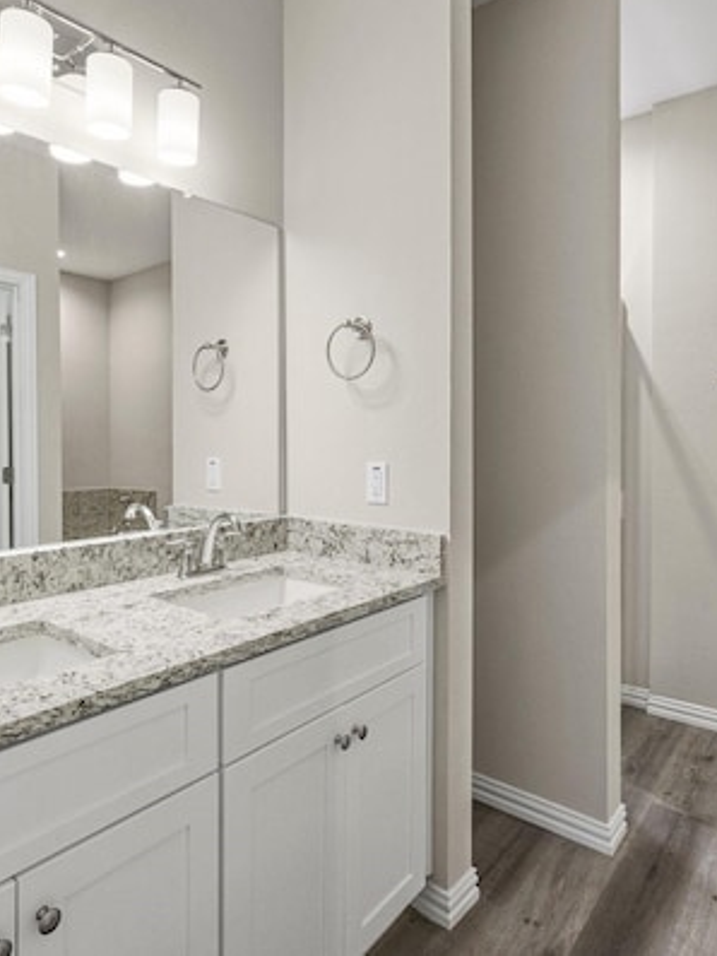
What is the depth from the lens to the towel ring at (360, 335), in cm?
185.2
